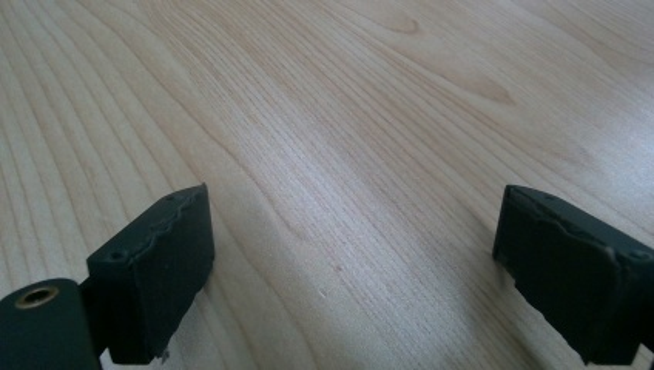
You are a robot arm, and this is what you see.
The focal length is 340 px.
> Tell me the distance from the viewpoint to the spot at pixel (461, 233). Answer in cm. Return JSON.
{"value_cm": 10.2}
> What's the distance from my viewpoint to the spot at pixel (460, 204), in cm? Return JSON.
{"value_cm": 10.7}
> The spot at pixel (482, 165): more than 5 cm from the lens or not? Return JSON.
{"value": true}
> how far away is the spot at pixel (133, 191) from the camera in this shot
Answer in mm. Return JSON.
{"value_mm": 109}
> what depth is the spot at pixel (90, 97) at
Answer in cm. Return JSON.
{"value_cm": 12.8}
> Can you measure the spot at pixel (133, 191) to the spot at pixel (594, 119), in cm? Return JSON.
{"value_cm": 16.4}
